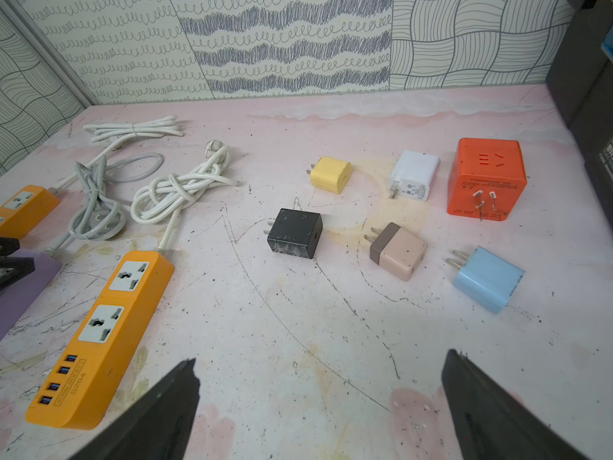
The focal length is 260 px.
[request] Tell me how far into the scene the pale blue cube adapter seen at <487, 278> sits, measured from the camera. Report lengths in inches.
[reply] 8.7 inches
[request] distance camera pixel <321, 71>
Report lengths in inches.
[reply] 20.3 inches
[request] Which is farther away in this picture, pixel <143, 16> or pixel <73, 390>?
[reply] pixel <143, 16>
